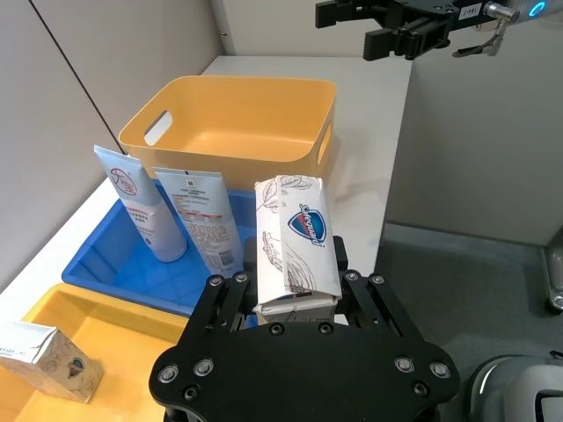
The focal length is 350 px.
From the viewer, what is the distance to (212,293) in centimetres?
14.6

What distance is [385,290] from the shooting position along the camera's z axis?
145 millimetres

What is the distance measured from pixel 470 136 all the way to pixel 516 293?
0.52 metres

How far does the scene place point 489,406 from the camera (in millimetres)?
721

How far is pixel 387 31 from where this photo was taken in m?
0.25

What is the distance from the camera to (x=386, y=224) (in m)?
1.24

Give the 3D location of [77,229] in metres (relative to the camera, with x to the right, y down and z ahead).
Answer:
(-0.287, 0.026, 0.486)

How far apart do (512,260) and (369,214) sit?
0.89 meters

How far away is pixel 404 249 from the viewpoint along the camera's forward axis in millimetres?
1156

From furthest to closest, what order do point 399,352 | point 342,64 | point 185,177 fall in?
point 342,64 → point 185,177 → point 399,352

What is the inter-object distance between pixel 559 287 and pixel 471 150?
19.01 inches

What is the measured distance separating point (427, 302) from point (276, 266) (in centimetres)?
101.0

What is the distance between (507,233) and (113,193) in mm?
1091

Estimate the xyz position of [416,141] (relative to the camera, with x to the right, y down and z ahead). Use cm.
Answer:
(35.5, -18.2, 90.0)

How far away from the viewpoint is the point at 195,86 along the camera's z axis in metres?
0.55

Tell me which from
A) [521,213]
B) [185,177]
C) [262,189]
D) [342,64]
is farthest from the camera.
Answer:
[521,213]

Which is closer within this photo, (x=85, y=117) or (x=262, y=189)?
(x=262, y=189)

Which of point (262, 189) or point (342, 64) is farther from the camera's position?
point (342, 64)

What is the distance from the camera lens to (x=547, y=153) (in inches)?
32.42

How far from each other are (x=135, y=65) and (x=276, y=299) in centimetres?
59.6

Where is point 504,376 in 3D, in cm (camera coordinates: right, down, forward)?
(49.0, 36.1, 74.8)

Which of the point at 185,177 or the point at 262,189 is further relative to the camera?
the point at 185,177

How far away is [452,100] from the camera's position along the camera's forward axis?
0.79m
